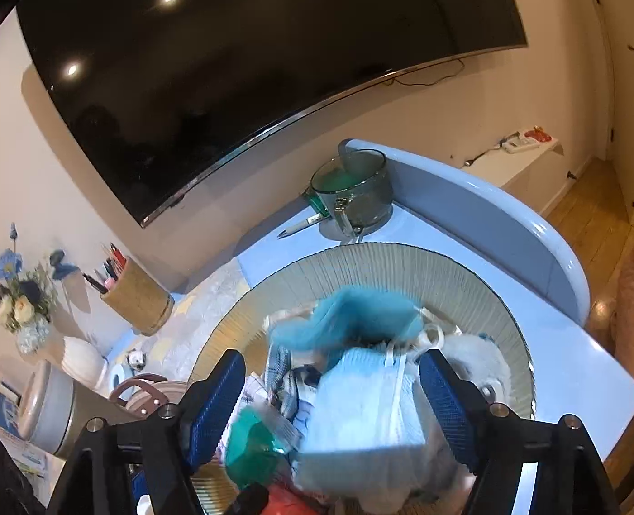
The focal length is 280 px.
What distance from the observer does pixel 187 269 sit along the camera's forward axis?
514 mm

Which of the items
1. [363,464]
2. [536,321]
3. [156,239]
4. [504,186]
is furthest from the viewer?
[504,186]

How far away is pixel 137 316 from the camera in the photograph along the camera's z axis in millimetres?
411

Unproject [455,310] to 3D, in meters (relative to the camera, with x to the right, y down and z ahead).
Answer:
(0.119, 0.044, 0.215)

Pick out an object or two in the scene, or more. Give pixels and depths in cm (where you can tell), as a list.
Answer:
- pale blue mask [364,407]: 14.5 cm
- grey plush toy [476,361]: 13.9 cm
- blue table [599,366]
- glass mug [359,195]
- ribbed round tray [417,267]: 24.6 cm
- teal pouch [354,321]

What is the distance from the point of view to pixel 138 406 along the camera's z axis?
0.21 meters

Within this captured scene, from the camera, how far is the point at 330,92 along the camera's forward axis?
1.199ft

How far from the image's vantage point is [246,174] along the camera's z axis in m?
0.48

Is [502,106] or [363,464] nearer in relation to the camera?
[363,464]

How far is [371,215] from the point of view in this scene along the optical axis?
37.9cm

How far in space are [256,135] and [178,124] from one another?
0.11 m

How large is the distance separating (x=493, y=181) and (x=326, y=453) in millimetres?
747

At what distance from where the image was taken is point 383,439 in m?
0.13

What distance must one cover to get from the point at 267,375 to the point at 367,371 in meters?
0.08

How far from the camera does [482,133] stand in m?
0.67

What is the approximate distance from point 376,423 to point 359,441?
0.01m

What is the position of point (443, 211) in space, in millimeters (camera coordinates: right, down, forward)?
(157, -60, 321)

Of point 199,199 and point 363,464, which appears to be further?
point 199,199
